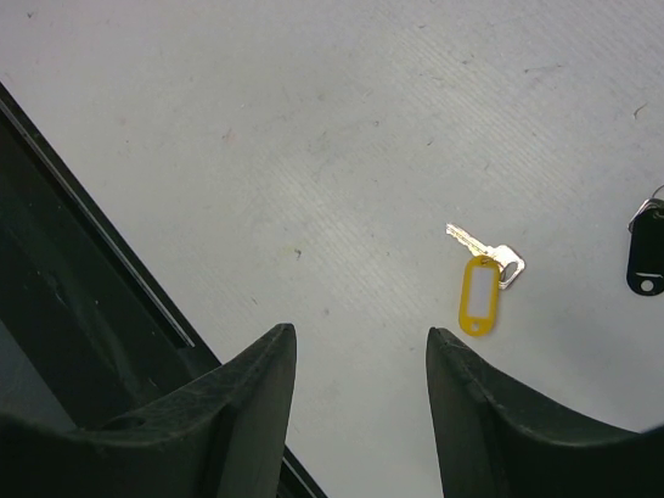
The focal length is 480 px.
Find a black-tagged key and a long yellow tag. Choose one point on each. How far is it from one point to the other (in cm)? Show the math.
Black-tagged key: pixel (654, 231), depth ≈ 26.1 cm
Long yellow tag: pixel (482, 273), depth ≈ 28.5 cm
Difference across the image ≈ 9.3 cm
Depth difference = 28.5 − 26.1 = 2.4 cm
Distance = √(difference across the image² + depth difference²) = √(9.3² + 2.4²) = 9.6 cm
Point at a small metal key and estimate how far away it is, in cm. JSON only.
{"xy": [502, 255], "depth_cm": 28.9}
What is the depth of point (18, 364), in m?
0.44
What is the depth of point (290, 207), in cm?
33.6
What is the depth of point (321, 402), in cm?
33.8
